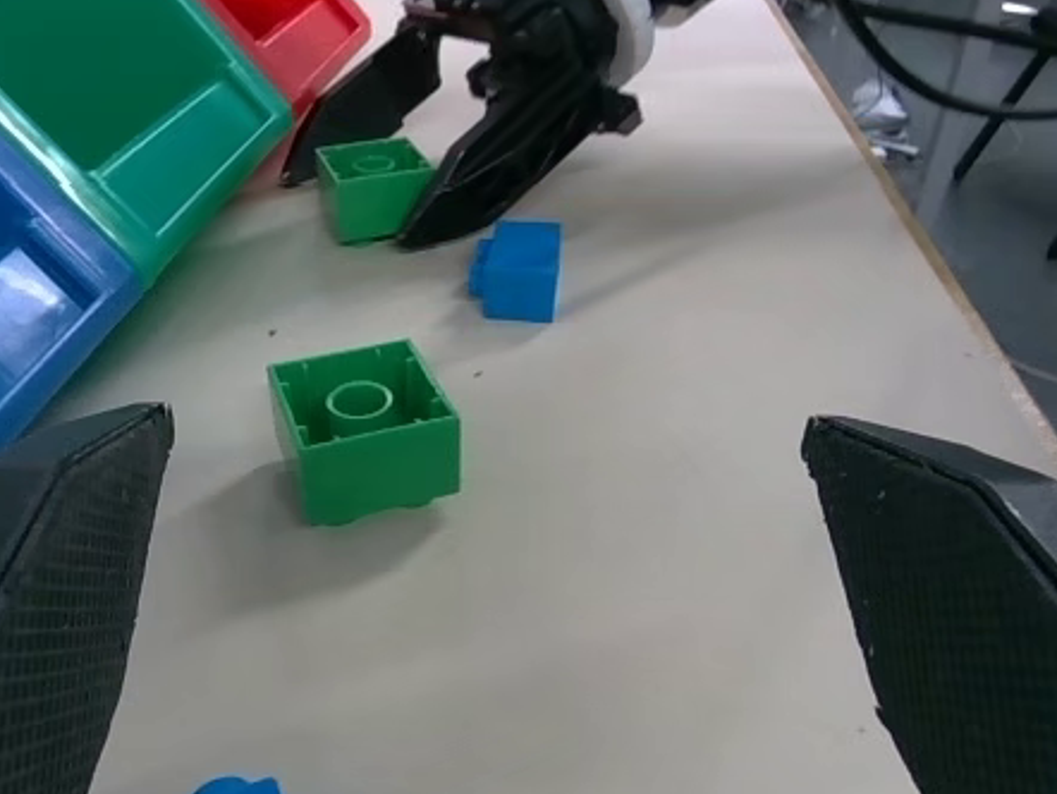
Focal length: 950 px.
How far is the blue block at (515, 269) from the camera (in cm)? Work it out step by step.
Actual span ≈ 2.4 cm
Endpoints: (472, 266), (558, 273)
Span in pixels = √((558 - 472)² + (273 - 266)²) = 86 px
Distance from the camera = focal length × actual span / span in pixels = 950 × 2.4 / 86 = 26.5 cm
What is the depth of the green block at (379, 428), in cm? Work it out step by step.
Actual span ≈ 3.4 cm
Endpoints: (286, 449), (454, 412)
Span in pixels = √((454 - 286)² + (449 - 412)²) = 172 px
Distance from the camera = focal length × actual span / span in pixels = 950 × 3.4 / 172 = 18.8 cm
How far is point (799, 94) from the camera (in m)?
0.404
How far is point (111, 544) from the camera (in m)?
0.083
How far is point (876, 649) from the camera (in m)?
0.088
